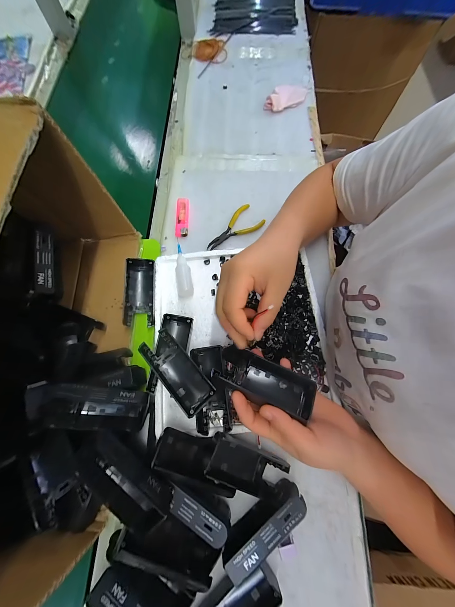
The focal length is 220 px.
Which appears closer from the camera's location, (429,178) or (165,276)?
(429,178)

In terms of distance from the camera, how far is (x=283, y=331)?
0.325m

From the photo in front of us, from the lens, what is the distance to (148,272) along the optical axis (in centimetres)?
36.5

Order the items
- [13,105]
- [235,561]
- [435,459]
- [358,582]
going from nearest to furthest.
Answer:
[435,459] → [13,105] → [235,561] → [358,582]

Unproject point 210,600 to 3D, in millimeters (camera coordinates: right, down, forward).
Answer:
(-19, 344, 250)

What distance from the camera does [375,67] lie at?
0.847 metres

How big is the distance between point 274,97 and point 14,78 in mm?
632

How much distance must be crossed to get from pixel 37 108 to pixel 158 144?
1634 millimetres

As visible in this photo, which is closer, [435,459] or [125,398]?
[435,459]

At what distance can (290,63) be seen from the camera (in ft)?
1.769

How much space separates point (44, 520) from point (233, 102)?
760 mm

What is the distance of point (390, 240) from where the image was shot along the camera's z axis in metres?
0.215

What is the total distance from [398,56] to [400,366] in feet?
4.273

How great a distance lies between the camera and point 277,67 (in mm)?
534

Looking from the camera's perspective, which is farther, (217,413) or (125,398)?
(217,413)

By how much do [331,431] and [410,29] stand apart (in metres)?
1.330

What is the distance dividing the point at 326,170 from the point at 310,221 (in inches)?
4.57

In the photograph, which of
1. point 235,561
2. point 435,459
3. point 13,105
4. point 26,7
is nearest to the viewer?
point 435,459

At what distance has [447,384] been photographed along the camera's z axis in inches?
6.74

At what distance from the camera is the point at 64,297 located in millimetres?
361

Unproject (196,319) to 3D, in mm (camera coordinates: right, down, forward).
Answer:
(-49, 25, 338)

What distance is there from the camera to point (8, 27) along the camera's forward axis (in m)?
0.594

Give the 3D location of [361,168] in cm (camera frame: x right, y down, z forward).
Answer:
(16.7, -16.9, 27.0)
